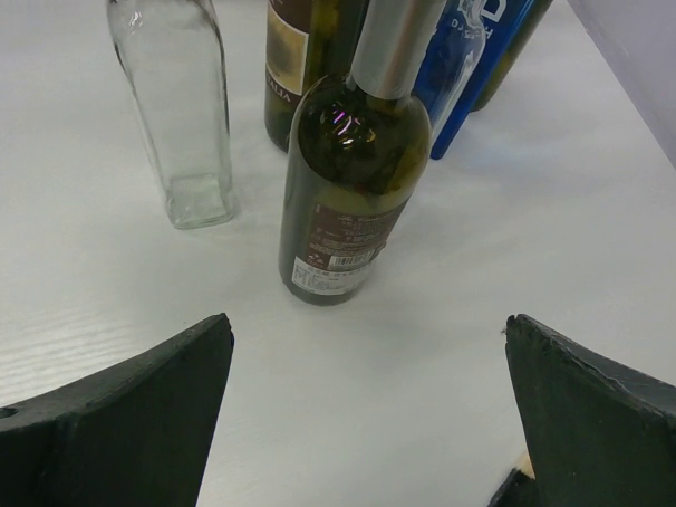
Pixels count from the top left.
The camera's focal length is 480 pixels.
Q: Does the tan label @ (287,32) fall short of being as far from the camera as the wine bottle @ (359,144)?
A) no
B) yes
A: A) no
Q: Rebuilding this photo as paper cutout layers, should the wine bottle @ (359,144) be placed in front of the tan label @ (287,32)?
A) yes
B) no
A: A) yes
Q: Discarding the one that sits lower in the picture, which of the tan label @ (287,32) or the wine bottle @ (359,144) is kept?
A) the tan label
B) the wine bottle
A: A) the tan label
